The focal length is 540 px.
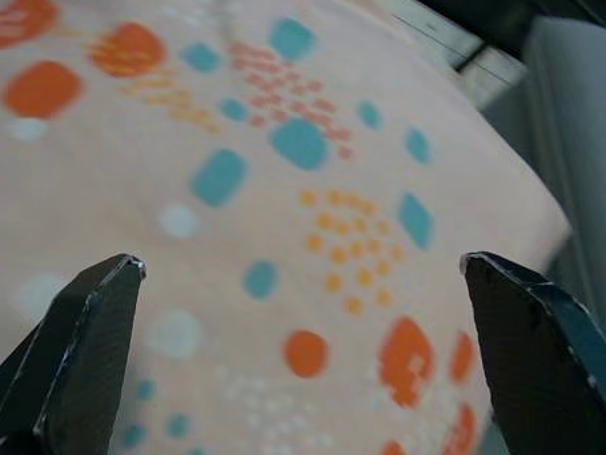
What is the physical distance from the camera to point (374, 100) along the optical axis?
11.49 inches

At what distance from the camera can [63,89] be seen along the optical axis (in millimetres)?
211

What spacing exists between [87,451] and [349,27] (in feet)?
0.909

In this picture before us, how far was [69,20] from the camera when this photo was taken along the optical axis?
0.231m

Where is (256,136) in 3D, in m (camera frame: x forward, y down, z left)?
(0.237, -0.041, 0.021)

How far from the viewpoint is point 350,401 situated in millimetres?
224

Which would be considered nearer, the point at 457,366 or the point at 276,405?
the point at 276,405

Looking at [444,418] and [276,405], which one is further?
[444,418]

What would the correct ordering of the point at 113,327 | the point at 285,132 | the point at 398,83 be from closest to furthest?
1. the point at 113,327
2. the point at 285,132
3. the point at 398,83

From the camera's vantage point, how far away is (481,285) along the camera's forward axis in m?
0.111

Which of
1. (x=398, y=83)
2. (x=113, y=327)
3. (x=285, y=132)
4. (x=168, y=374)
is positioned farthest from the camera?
(x=398, y=83)

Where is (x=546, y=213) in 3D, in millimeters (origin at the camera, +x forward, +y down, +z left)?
(351, -9, -154)

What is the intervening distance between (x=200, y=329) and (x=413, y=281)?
0.364ft

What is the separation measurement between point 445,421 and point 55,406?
0.739 ft

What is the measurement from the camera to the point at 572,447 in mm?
78

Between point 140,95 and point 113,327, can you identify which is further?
point 140,95

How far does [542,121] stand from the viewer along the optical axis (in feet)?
2.426

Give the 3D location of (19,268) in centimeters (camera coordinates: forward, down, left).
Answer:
(17.6, 1.4, 9.5)

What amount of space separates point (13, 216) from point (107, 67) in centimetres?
7.8

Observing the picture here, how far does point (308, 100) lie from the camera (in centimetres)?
26.2

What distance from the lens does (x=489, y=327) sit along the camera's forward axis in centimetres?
10.6

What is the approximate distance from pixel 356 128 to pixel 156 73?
10.2cm

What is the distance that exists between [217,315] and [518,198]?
8.49 inches
